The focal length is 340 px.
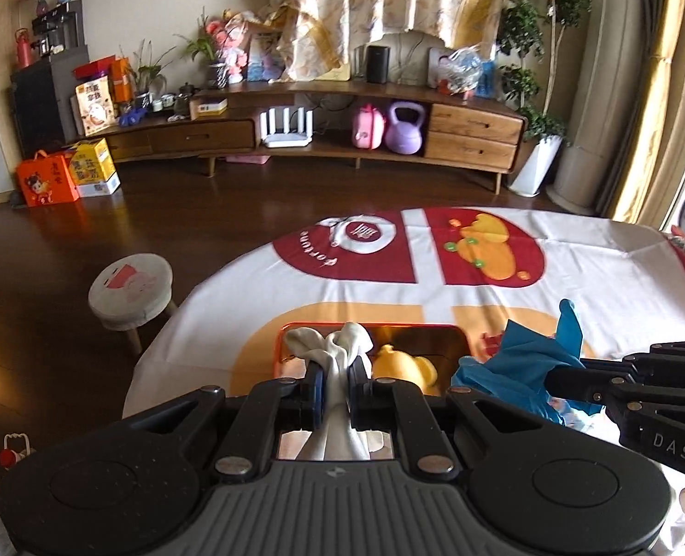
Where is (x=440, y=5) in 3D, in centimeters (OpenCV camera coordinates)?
(48.2, -132.3, 123.5)

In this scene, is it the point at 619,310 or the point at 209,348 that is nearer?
the point at 209,348

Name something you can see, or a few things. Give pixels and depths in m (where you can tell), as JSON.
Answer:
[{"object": "long wooden cabinet", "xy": [338, 131], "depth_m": 1.780}, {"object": "white cloth", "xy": [334, 343], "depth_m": 0.141}, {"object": "round stool", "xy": [131, 288], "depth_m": 0.837}, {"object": "yellow soft toy", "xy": [401, 364], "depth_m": 0.299}, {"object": "red tin box", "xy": [375, 328]}]

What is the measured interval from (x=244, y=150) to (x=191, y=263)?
697 mm

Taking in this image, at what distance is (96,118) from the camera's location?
55.51 inches

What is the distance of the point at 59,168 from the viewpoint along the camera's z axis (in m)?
1.385

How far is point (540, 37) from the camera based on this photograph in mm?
1202

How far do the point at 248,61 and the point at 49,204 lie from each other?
1481 millimetres

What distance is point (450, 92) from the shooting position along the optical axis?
150.4 cm

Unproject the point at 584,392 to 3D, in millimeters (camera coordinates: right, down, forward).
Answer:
(124, 58, 138)

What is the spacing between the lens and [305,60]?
4.895ft

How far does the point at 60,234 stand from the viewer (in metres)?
1.327

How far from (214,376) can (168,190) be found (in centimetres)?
159.3

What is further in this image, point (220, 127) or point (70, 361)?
point (220, 127)

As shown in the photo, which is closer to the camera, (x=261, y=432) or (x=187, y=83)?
(x=261, y=432)

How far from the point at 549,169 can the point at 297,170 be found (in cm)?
151.3

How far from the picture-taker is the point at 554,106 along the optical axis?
4.950 ft

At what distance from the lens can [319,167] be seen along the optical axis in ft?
5.991
